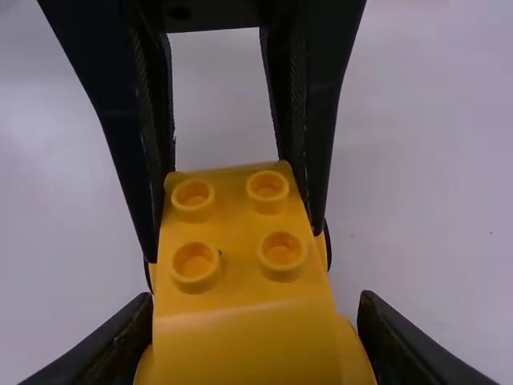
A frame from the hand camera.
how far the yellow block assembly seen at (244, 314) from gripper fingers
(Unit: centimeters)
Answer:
3.6 centimeters.
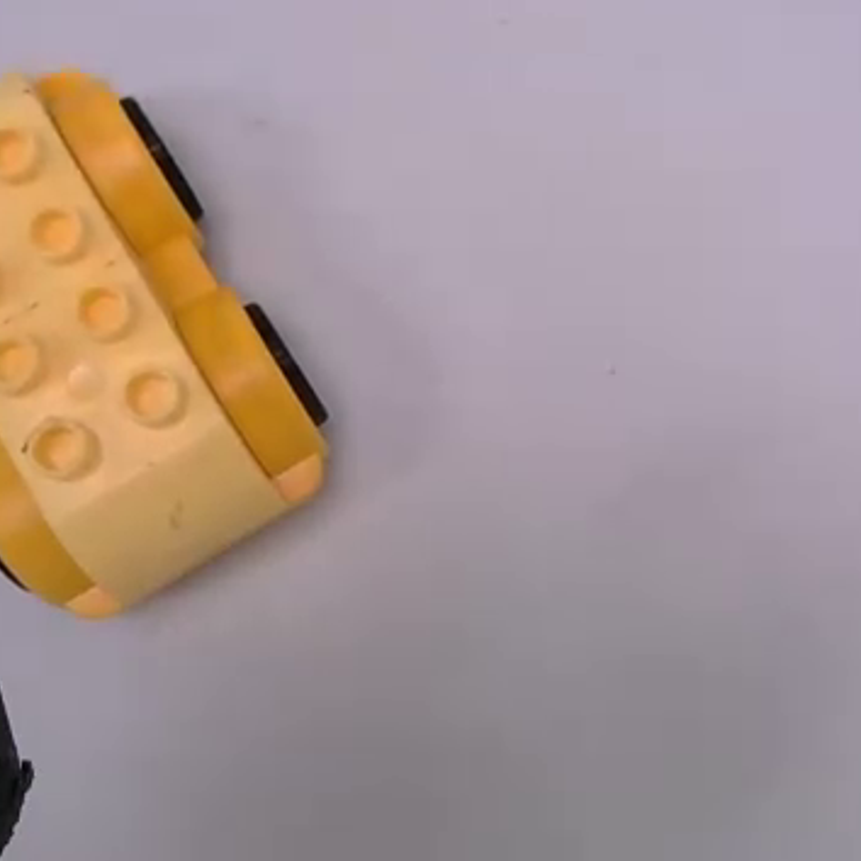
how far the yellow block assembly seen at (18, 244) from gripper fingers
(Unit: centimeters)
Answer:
10.9 centimeters.
